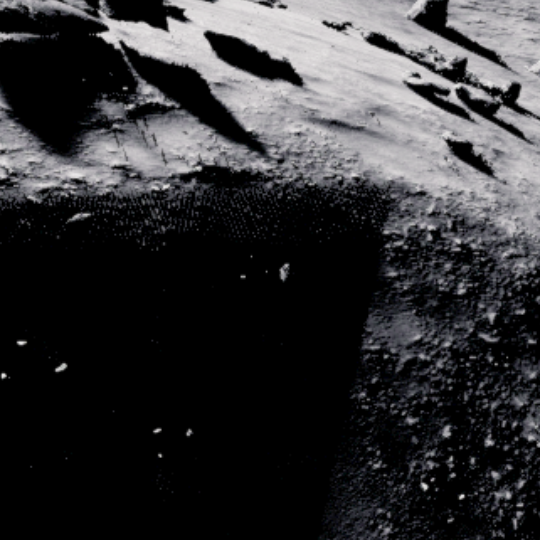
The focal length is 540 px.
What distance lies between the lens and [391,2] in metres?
35.6

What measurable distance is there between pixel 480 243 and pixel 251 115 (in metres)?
2.64

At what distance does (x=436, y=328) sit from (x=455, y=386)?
50 centimetres

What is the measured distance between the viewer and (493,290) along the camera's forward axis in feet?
15.7

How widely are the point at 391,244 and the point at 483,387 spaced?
1458 mm

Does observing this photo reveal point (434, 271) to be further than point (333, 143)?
No

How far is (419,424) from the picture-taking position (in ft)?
12.1

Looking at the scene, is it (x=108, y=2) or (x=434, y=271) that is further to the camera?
(x=108, y=2)

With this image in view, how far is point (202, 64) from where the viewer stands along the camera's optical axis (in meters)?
6.40

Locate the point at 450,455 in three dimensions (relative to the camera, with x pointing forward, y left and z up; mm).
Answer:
(3609, -1249, -1261)

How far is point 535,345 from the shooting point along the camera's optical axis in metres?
4.49

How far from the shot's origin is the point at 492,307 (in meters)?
4.63

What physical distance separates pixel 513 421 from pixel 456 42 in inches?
1276

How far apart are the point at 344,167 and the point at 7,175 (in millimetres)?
2868

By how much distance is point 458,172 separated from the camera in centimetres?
642

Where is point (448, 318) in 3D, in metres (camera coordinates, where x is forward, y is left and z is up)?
(4.39, -1.52, -0.41)

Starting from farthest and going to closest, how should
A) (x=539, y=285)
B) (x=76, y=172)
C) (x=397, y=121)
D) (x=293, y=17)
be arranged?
(x=293, y=17), (x=397, y=121), (x=539, y=285), (x=76, y=172)

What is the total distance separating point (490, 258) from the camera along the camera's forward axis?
505cm

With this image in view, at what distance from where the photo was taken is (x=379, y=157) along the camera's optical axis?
18.9ft

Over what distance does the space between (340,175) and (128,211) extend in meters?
2.09

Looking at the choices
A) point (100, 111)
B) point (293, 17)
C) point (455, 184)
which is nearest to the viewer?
point (100, 111)

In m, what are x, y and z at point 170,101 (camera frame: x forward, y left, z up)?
(5.12, 0.89, 1.58)
